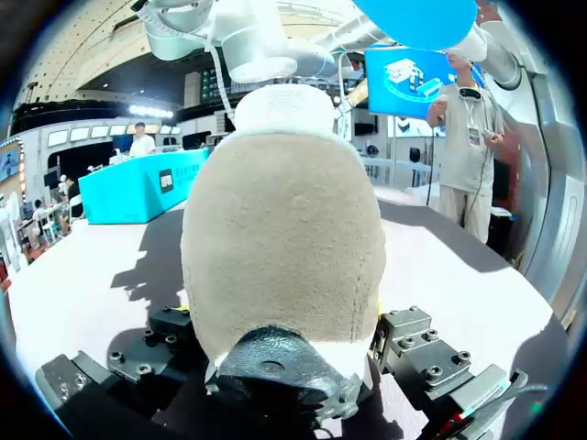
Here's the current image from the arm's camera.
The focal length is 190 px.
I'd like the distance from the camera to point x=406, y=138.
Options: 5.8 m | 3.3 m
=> 3.3 m
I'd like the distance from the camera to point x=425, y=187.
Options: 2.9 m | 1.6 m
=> 1.6 m
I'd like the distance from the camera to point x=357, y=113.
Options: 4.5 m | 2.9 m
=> 4.5 m
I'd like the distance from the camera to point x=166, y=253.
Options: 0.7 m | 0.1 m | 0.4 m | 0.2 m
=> 0.2 m
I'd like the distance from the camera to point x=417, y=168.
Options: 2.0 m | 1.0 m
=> 2.0 m
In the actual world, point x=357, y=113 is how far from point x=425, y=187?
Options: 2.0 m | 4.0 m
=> 4.0 m
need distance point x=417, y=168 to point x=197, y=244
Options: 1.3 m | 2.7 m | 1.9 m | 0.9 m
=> 2.7 m
